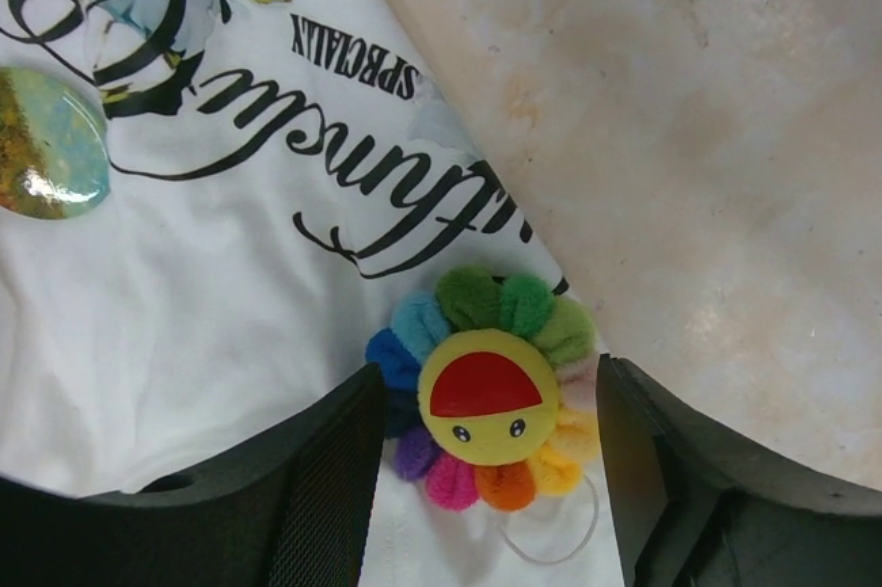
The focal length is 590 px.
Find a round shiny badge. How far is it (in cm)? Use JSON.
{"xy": [26, 141], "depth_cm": 16.6}
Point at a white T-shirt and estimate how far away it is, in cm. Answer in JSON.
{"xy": [117, 311], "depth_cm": 18.0}
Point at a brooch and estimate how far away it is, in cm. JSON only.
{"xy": [489, 387], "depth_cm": 16.0}
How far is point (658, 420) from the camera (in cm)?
10.8
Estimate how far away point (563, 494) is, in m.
0.168
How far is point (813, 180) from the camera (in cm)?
15.5
